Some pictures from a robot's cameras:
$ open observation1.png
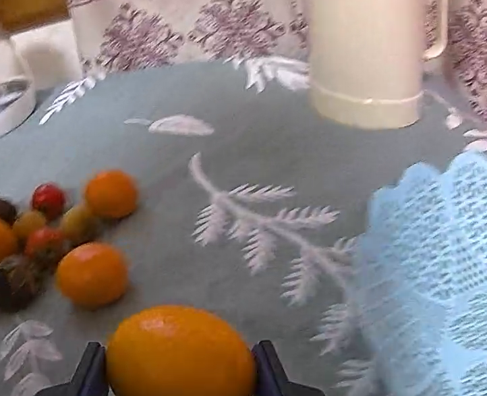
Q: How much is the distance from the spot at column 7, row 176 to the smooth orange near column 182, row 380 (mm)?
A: About 354 mm
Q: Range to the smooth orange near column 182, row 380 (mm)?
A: About 97 mm
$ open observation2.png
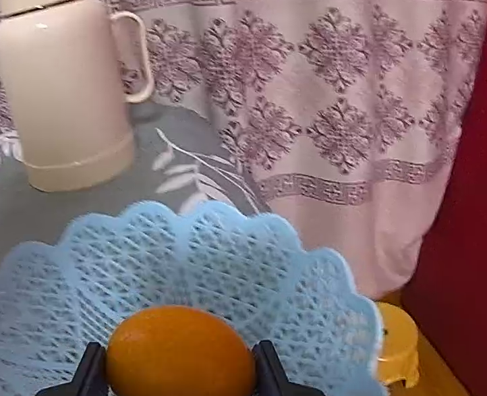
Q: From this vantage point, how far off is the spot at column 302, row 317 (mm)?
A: About 202 mm
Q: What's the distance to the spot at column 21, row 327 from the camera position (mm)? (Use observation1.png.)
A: About 212 mm
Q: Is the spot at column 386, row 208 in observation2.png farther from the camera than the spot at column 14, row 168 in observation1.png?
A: Yep
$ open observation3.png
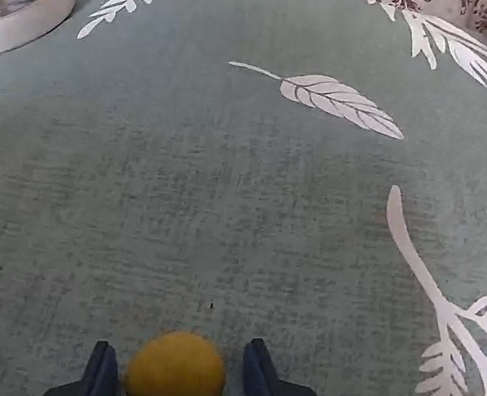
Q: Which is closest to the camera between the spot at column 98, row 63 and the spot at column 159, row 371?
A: The spot at column 159, row 371
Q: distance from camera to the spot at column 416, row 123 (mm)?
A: About 218 mm
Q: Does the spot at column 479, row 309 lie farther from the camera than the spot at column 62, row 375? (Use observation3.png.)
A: Yep
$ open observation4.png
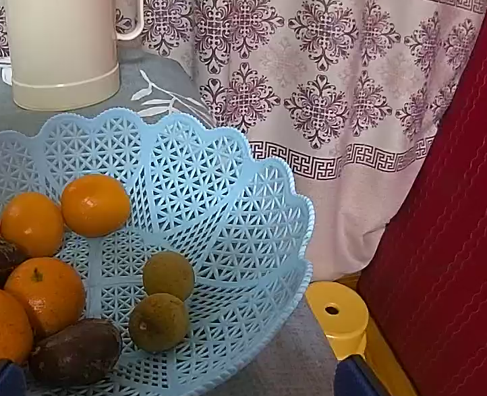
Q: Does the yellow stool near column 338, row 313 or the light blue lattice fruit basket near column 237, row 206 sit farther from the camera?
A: The yellow stool
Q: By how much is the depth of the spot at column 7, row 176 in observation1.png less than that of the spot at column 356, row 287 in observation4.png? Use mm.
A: 832 mm
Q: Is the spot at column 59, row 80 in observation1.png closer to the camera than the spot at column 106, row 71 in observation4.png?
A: Nope
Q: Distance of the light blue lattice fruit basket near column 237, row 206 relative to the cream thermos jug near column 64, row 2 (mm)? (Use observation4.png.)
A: About 283 mm
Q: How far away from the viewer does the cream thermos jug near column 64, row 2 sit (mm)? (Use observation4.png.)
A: About 349 mm
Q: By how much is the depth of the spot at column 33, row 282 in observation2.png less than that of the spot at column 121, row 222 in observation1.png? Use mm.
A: 72 mm
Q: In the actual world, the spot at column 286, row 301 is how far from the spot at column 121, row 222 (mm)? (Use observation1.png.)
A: About 137 mm
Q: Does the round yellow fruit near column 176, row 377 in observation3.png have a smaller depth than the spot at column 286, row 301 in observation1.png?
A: Yep
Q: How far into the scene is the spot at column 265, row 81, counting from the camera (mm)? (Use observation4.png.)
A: About 783 mm
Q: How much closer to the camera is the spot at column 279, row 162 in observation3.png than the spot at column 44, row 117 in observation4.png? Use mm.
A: 196 mm
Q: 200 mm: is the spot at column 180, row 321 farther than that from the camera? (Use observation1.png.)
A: Nope
